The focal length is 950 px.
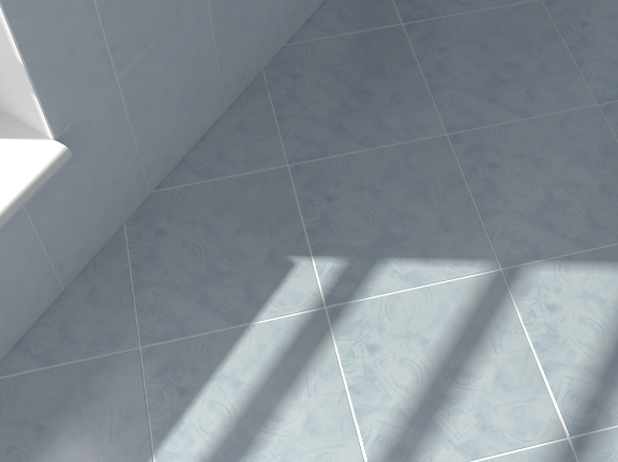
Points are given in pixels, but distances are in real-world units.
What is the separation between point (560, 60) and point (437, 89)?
29cm

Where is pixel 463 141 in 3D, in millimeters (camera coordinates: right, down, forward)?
(315, -182, 1921)

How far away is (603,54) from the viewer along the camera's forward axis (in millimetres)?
2043

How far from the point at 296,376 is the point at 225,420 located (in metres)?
0.14

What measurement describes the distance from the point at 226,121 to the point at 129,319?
1.58 feet

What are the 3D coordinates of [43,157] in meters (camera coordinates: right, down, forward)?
(-0.42, -0.12, 1.51)

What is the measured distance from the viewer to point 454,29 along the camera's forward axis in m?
2.10

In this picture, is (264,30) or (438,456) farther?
(264,30)

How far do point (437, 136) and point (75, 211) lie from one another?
0.74 m

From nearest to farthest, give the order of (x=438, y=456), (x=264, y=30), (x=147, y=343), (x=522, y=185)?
(x=438, y=456), (x=147, y=343), (x=522, y=185), (x=264, y=30)

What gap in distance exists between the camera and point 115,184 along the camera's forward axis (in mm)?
1747

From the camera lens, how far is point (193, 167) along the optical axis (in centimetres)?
191

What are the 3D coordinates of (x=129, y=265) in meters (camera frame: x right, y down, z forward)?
(-0.33, 0.06, 1.79)

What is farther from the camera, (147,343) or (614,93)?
(614,93)

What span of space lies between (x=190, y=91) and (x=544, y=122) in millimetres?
727

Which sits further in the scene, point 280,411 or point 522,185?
point 522,185

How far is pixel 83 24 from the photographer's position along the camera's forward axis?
146 centimetres

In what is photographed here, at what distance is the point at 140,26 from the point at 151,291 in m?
0.48

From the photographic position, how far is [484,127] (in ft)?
6.36

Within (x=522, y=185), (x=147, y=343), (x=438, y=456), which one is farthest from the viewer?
(x=522, y=185)

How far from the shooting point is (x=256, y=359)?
167 cm

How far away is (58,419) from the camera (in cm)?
163

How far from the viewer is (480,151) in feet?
6.25
